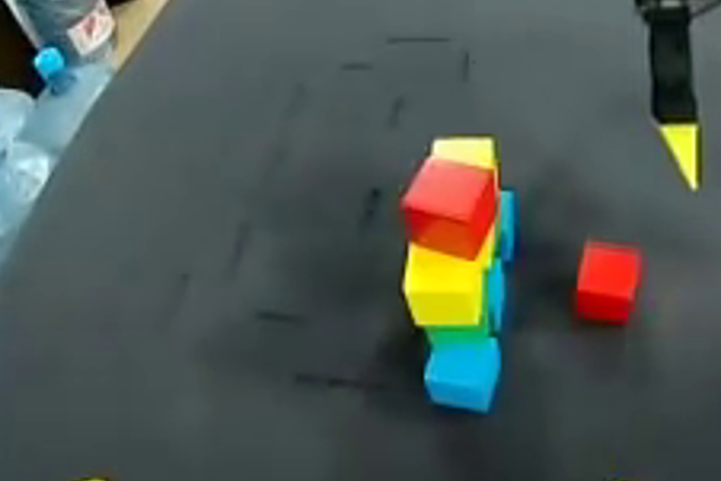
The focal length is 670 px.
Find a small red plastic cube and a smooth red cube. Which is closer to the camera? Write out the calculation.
Small red plastic cube: at (610, 269), depth ≈ 33.6 cm
Smooth red cube: at (454, 202), depth ≈ 27.2 cm
Comparison: 27.2 < 33.6
Closer: smooth red cube
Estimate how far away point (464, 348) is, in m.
0.33
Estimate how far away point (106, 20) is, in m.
2.08
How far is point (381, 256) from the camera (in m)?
0.41
